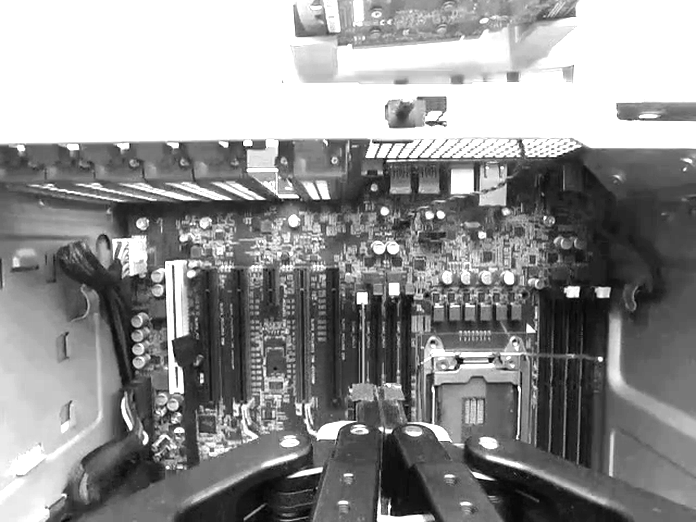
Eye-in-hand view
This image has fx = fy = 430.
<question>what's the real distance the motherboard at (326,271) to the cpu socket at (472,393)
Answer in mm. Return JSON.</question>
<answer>{"value_mm": 130}</answer>
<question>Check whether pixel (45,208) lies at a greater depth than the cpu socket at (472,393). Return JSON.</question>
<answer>{"value": false}</answer>
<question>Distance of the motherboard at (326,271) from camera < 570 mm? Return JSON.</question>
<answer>{"value": true}</answer>
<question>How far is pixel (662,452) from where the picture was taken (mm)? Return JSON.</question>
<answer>{"value_mm": 247}</answer>
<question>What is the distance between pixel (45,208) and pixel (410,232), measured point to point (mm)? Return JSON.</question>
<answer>{"value_mm": 209}</answer>
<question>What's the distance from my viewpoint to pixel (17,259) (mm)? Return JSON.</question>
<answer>{"value_mm": 197}</answer>
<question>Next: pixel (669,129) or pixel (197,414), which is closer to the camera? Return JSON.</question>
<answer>{"value": "pixel (669,129)"}</answer>
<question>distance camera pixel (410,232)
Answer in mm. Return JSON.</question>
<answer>{"value_mm": 288}</answer>
